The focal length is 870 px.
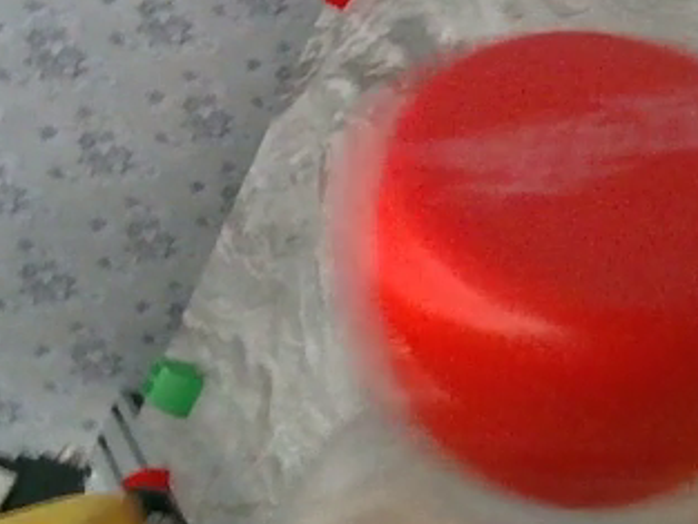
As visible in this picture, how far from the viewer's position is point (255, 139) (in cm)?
77.7

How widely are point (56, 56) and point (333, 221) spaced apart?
10.23 inches

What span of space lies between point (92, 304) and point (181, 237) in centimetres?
9.1

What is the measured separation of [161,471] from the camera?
68.8 cm

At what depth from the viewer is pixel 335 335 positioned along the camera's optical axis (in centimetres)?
56.2

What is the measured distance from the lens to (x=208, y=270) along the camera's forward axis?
734mm

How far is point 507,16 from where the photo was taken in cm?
50.9

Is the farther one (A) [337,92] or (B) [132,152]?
(B) [132,152]

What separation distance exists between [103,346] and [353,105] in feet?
1.063

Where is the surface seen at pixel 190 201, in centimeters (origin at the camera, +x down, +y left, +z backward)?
(-5.3, 13.5, -77.2)

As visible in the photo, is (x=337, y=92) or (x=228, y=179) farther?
(x=228, y=179)

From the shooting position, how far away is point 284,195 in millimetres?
668

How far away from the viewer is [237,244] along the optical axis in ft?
2.316

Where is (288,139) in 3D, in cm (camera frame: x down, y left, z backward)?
(-9.7, 4.6, -68.7)

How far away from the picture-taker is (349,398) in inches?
21.01

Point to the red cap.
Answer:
(585, 255)

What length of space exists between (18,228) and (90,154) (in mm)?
79
